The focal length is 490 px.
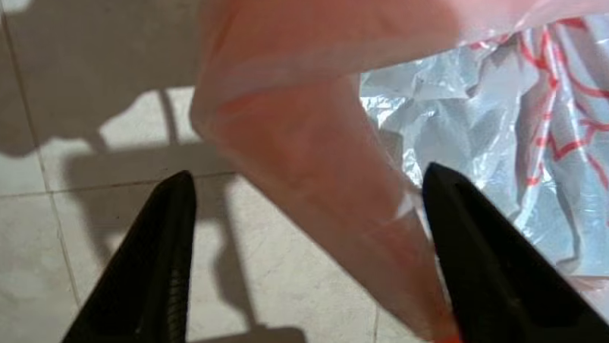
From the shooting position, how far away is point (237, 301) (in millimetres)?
492

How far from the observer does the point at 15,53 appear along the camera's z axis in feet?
1.148

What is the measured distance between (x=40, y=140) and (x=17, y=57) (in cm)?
6.5

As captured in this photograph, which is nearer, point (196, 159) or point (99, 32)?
point (99, 32)

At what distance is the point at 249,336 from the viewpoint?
1.691ft

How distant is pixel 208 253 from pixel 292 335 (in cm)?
14.6

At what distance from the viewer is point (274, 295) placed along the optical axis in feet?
1.643

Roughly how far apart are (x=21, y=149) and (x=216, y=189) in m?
0.162

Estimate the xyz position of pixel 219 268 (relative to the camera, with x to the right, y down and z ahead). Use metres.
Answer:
(-0.083, 0.094, 0.470)

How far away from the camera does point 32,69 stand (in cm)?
35.7

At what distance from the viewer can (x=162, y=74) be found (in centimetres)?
38.4

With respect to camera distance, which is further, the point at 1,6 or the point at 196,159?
the point at 196,159

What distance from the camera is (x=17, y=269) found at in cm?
41.6

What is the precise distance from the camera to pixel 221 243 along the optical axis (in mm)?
459

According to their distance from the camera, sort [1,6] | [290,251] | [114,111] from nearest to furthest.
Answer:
[1,6] → [114,111] → [290,251]

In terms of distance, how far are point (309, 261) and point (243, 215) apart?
90 mm

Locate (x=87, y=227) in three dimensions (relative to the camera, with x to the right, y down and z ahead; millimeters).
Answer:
(-191, 49, 417)
